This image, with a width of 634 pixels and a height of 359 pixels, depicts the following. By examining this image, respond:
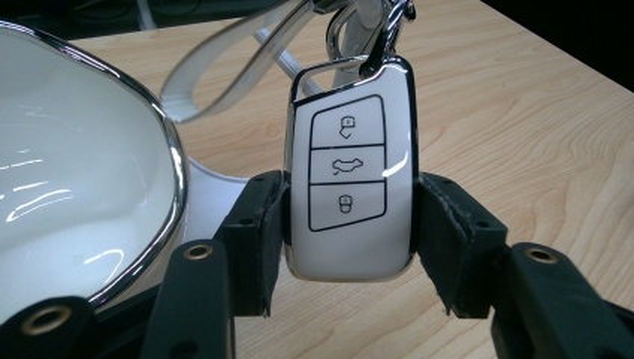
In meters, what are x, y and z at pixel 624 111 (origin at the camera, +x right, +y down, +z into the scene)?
(0.342, -0.075, 0.356)

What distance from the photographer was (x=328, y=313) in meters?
0.18

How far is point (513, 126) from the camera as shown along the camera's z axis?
0.31m

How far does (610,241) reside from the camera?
0.24 metres

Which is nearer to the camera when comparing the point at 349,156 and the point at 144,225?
the point at 349,156

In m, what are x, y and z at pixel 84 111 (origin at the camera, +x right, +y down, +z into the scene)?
(-0.109, -0.032, 0.152)

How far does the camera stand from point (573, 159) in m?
0.29

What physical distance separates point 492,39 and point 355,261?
449 mm

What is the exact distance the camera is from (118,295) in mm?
107

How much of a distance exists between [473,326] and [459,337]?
0.45 inches

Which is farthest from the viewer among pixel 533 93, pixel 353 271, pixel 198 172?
pixel 533 93

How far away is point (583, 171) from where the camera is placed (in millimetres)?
284

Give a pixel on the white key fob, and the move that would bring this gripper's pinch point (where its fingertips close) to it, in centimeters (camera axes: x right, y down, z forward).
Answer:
(349,186), offset (-0.1, -0.5, -2.0)

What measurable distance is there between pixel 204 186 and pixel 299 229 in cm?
13.4

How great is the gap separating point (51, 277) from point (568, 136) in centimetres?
41.8

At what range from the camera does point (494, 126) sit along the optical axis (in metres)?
0.31

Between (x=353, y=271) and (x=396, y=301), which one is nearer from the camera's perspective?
(x=353, y=271)

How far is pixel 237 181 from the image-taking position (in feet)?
0.69
